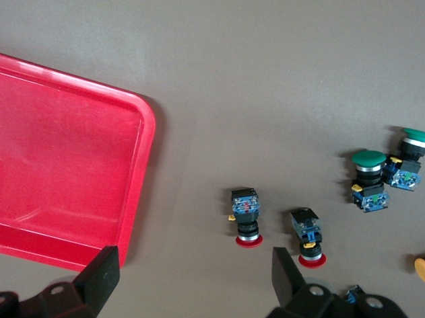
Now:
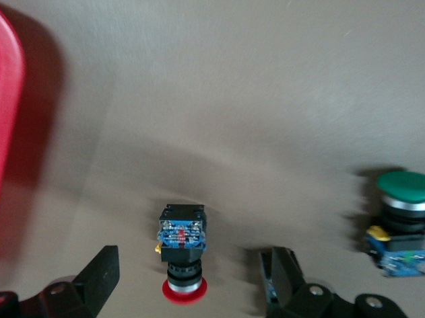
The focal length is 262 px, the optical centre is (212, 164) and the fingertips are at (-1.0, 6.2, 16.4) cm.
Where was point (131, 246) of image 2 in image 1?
[210, 222]
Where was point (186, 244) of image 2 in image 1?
[249, 210]
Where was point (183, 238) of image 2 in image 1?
[247, 207]
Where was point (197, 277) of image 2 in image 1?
[256, 231]
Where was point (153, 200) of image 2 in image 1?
[223, 190]
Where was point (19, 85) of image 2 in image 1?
[153, 138]
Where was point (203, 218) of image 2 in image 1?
[256, 194]
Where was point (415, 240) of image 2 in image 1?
[377, 187]
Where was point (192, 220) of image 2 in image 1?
[251, 195]
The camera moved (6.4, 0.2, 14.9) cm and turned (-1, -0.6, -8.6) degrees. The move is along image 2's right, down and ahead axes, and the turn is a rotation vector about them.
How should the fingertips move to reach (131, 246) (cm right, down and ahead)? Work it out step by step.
Same point in image 1: (210, 222)
Lens distortion: small
Corrected for the turn = (210, 222) rotated by (1, 0.6, 8.6) degrees = (204, 216)
Disparity in x = 204 - 131 = 73 px
Pixels from centre = 204 - 212 = -8 px
Depth = (focal length * move right - pixels from centre * move ahead) / disparity = (262 * 6.4 - (-8) * 14.9) / 73 = (1676.8 - (-119.2)) / 73 = 1796 / 73 = 24.6 cm
Right of the camera = (x - centre x) * depth / focal length = (131 - 212) * 24.6 / 262 = -7.6 cm
Down from the camera = (y - centre y) * depth / focal length = (246 - 164) * 24.6 / 262 = 7.7 cm
Offset = (right, down, depth) - fingertips = (-7.6, 7.7, 24.6) - (-1.0, 6.2, 16.4) = (-6.6, 1.5, 8.2) cm
Would the fingertips close on that exact spot? no
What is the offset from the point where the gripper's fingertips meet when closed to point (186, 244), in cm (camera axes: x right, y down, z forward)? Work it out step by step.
Same point in image 1: (249, 210)
Lens distortion: small
Corrected for the turn = (249, 210) rotated by (1, 0.6, 8.6) degrees = (245, 211)
Disparity in x = 245 - 186 = 59 px
Pixels from centre = 245 - 212 = 33 px
Depth = (focal length * move right - pixels from centre * move ahead) / disparity = (262 * 6.4 - 33 * 14.9) / 59 = (1676.8 - 491.7) / 59 = 1185.1 / 59 = 20.1 cm
Right of the camera = (x - centre x) * depth / focal length = (186 - 212) * 20.1 / 262 = -2.0 cm
Down from the camera = (y - centre y) * depth / focal length = (244 - 164) * 20.1 / 262 = 6.1 cm
Offset = (right, down, depth) - fingertips = (-2.0, 6.1, 20.1) - (-1.0, 6.2, 16.4) = (-1.0, -0.1, 3.7) cm
Would the fingertips close on that exact spot? no
